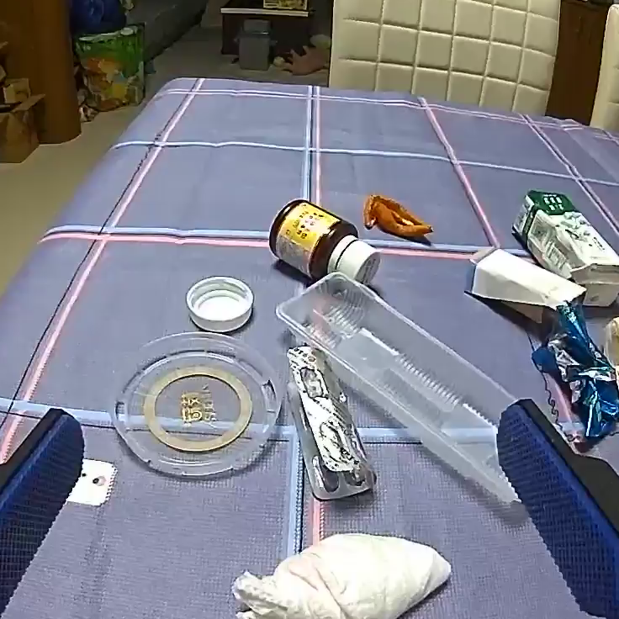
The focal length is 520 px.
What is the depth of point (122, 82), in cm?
257.4
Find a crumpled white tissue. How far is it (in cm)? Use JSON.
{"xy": [345, 587], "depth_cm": 16.5}
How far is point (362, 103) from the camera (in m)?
0.646
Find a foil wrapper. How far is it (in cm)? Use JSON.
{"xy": [328, 423], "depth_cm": 22.8}
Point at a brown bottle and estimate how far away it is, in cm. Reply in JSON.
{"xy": [320, 242], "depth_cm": 32.9}
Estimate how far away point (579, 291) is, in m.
0.301
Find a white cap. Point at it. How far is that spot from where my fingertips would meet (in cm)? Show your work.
Where the fingertips would meet: at (289, 396), depth ≈ 13.1 cm
White cap: at (219, 303), depth ≈ 32.4 cm
Ahead = object depth - fingertip depth = 32.4 - 13.1 = 19.3 cm
Right of the fingertips ≈ -4.5 cm
Down from the fingertips ≈ -0.9 cm
Total distance = √(ahead² + right² + down²) = √(19.3² + (-4.5)² + (-0.9)²) = 19.8 cm
